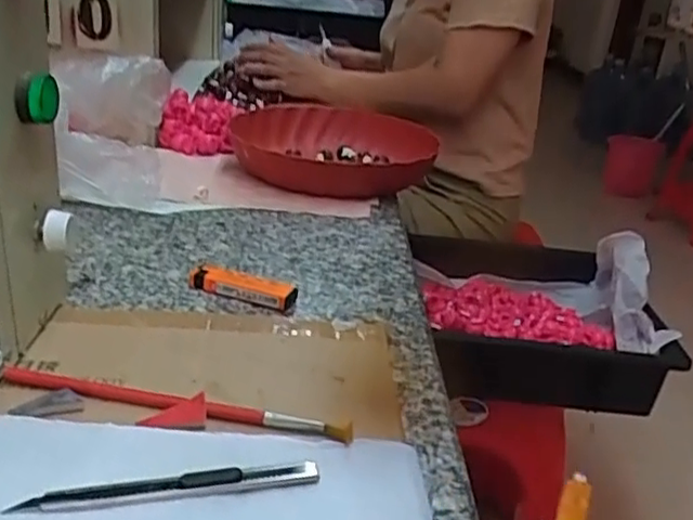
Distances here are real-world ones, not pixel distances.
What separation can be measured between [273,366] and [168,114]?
519mm

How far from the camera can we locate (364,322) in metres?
0.494

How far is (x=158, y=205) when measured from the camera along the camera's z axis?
0.675 metres

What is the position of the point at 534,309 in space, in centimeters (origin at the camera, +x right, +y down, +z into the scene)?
(26.1, 6.8, 98.0)

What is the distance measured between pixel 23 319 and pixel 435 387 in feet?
0.827

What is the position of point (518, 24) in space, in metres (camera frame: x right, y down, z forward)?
(0.227, -0.311, 0.931)

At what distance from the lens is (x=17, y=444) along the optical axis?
1.114ft

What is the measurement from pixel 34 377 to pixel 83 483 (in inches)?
3.83

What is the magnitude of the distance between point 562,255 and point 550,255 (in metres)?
0.020

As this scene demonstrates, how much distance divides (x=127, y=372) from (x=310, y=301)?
160 mm

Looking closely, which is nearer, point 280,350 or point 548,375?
point 280,350

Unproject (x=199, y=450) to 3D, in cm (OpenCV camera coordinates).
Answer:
(-7.4, 9.5, 35.3)

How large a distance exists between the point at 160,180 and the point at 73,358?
30.2 cm

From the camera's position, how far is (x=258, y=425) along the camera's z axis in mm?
376

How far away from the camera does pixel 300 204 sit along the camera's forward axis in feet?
2.348

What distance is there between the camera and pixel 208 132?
844 millimetres

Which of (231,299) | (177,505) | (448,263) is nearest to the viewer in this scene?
(177,505)

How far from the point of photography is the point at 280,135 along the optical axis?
2.936 ft

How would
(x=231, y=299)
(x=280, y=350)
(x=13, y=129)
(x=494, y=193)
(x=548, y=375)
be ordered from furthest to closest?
(x=494, y=193) → (x=548, y=375) → (x=231, y=299) → (x=280, y=350) → (x=13, y=129)

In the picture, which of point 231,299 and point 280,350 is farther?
point 231,299

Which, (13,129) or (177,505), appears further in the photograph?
(13,129)

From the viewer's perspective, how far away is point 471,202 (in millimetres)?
1135

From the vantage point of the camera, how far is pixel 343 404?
41.1 cm
